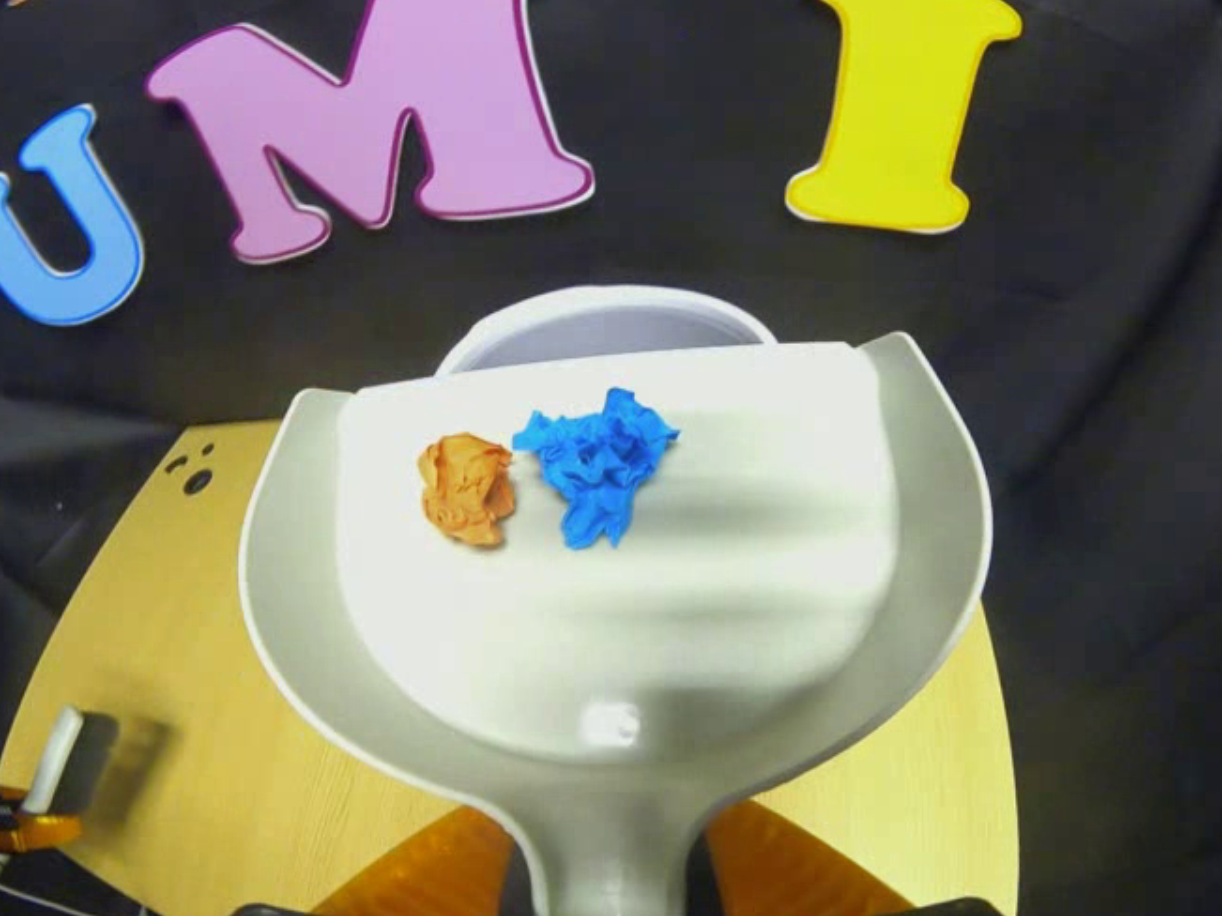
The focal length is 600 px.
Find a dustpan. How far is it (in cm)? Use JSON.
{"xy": [716, 618], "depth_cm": 15.4}
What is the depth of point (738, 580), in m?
0.158
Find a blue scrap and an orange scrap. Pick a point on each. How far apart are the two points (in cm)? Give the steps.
Blue scrap: pixel (594, 464), depth ≈ 16.8 cm
Orange scrap: pixel (466, 487), depth ≈ 16.5 cm
Gap in the image plane ≈ 3.7 cm
Depth gap = 16.8 − 16.5 = 0.3 cm
Straight-line distance = √(gap in the image plane² + depth gap²) = √(3.7² + 0.3²) = 3.7 cm
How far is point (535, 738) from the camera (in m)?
0.145
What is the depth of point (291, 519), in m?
0.160
